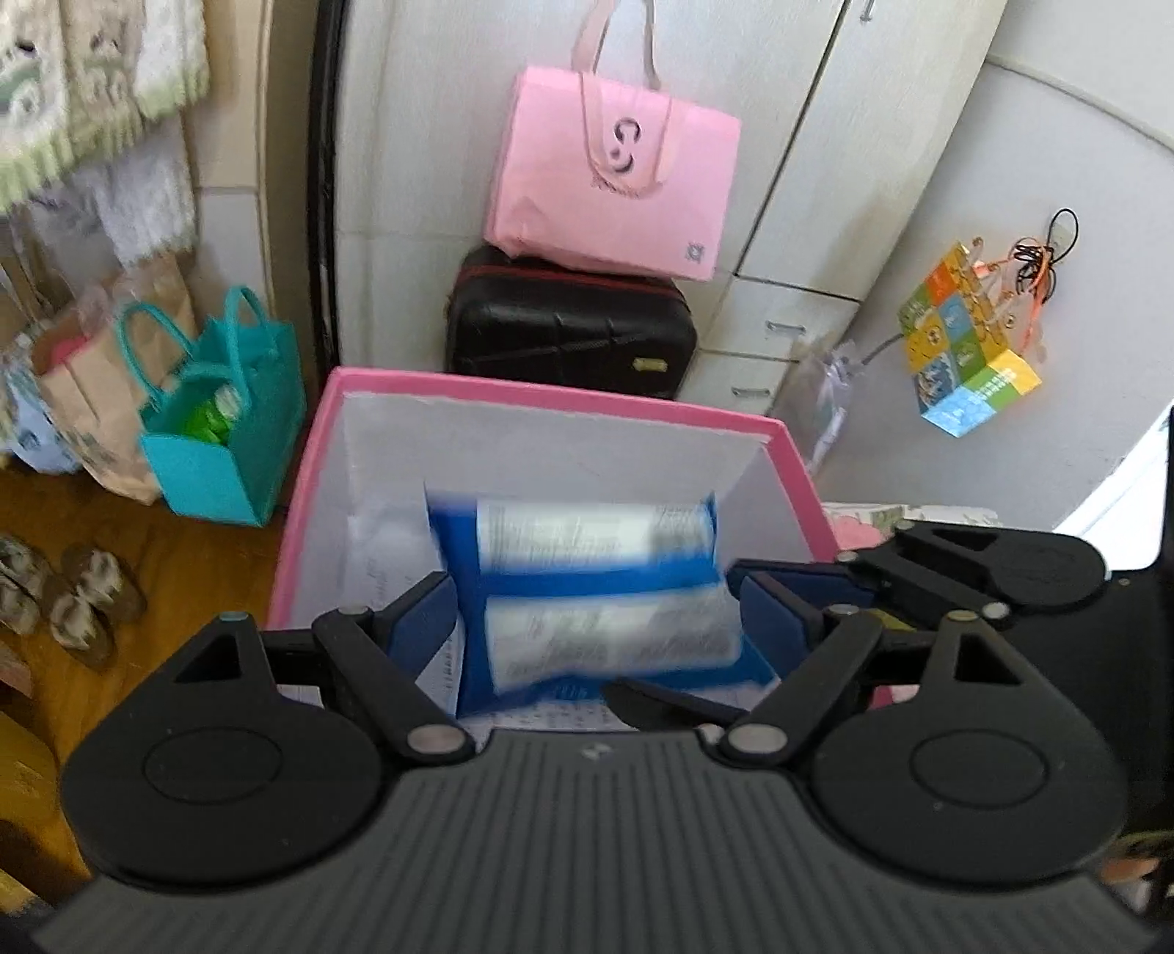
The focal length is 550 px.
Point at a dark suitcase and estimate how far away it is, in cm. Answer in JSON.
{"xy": [523, 319], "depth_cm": 71.0}
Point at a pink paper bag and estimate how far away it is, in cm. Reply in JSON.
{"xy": [613, 177], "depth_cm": 67.3}
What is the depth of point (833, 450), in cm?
118.4
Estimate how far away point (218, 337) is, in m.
0.759
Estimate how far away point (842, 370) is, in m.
1.105
